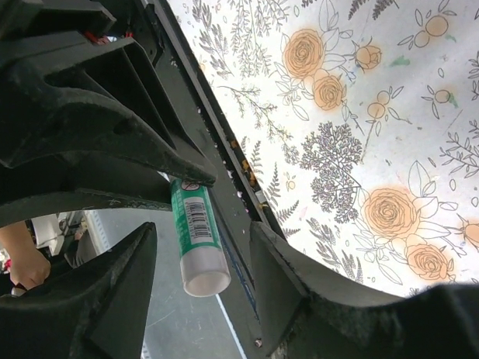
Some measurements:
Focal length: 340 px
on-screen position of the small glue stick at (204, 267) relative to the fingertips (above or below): Below.
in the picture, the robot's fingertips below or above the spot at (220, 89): Below.
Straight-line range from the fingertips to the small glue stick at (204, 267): 2 centimetres.
